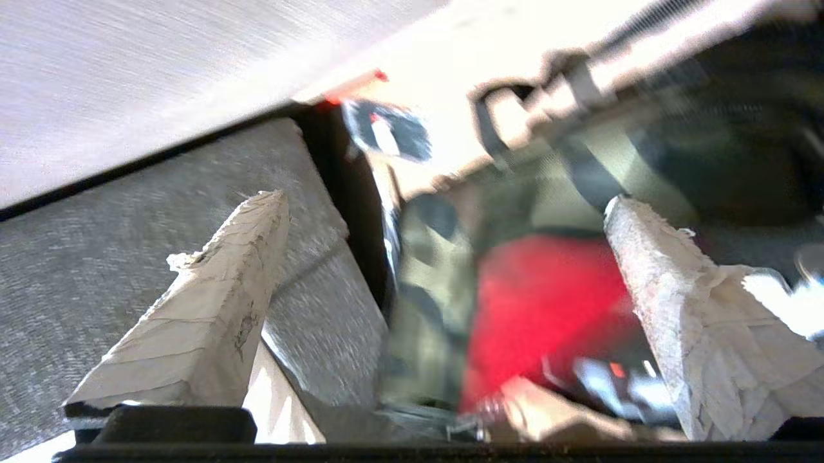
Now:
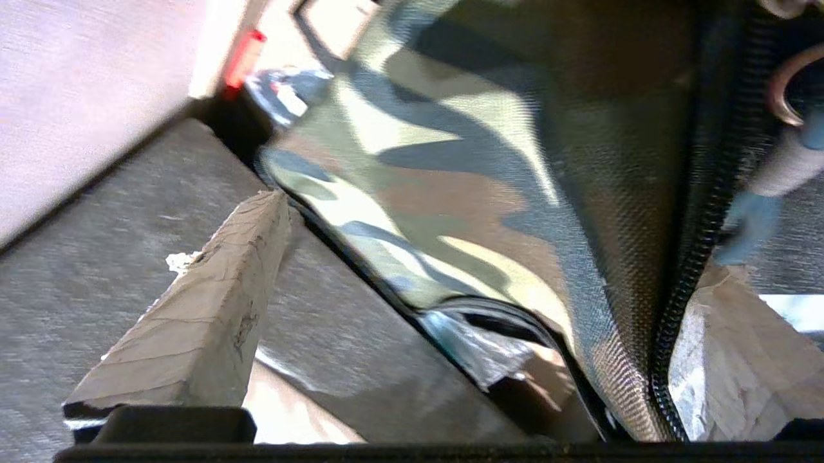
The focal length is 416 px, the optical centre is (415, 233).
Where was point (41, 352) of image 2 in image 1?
[98, 277]
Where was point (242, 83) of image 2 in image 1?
[339, 103]
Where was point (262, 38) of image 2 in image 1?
[384, 79]
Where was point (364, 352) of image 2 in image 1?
[356, 368]
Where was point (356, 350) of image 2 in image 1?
[351, 364]
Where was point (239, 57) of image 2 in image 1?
[354, 85]
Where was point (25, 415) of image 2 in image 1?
[64, 329]
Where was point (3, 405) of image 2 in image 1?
[51, 314]
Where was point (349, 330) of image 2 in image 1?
[351, 344]
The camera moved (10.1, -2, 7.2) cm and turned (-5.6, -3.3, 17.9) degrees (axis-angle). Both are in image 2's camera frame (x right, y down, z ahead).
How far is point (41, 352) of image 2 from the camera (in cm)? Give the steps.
Match in image 1: (98, 277)
Lens distortion: small
Corrected for the turn = (98, 277) rotated by (5.6, 3.3, -17.9) degrees = (159, 322)
Shift in x = 159 - 41 = 118 px
Pixels from centre = 159 - 415 = -256 px
Depth = (focal length · move right - pixels from centre · move ahead) / shift = (416 · 10.1 - (-256) · 7.2) / 118 = (4201.6 - (-1843.2)) / 118 = 6044.8 / 118 = 51.2 cm
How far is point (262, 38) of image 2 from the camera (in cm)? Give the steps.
Match in image 1: (384, 79)
Lens distortion: small
Corrected for the turn = (384, 79) rotated by (5.6, 3.3, -17.9) degrees = (353, 47)
Shift in x = 353 - 262 = 91 px
Pixels from centre = 353 - 415 = -62 px
Depth = (focal length · move right - pixels from centre · move ahead) / shift = (416 · 10.1 - (-62) · 7.2) / 91 = (4201.6 - (-446.4)) / 91 = 4648 / 91 = 51.1 cm
